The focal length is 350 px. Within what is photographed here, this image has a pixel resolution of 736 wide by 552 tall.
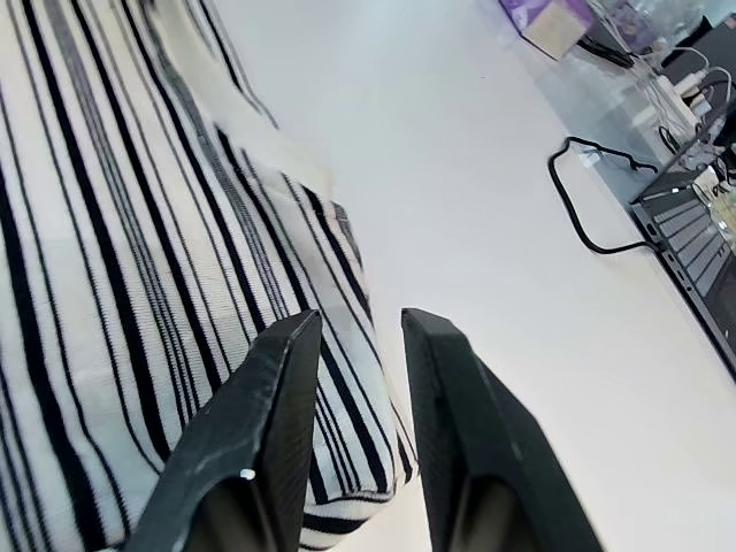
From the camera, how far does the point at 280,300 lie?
0.466 feet

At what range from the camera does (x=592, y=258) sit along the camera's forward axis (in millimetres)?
315

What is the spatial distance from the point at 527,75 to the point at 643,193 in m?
0.209

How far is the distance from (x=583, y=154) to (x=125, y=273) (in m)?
0.491

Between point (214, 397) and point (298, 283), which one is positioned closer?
point (214, 397)

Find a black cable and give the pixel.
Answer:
(566, 200)

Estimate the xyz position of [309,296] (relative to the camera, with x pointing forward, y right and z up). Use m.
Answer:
(0.150, -0.024, 0.000)

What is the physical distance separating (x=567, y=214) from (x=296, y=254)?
0.936 ft

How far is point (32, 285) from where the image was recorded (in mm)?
101

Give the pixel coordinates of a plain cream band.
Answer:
[248,110]

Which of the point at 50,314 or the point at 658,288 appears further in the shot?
the point at 658,288

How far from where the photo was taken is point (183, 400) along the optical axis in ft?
0.357

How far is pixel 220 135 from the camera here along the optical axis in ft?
0.540

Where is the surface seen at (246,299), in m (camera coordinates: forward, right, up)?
(0.135, -0.046, -0.001)

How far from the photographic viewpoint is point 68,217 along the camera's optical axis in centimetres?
11.4

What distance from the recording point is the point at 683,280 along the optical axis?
396mm

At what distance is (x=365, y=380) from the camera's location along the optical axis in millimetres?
146

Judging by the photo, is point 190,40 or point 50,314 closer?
point 50,314

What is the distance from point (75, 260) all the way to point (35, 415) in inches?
1.88
